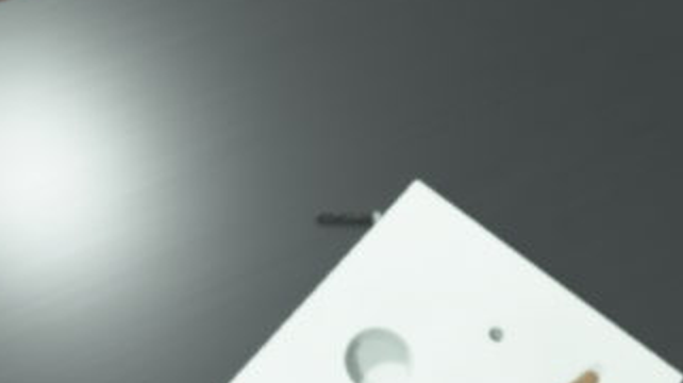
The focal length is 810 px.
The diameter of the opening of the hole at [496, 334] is 0.005 m.
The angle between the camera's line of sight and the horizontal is 62 deg.
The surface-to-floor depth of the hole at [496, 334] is 0.008 m.
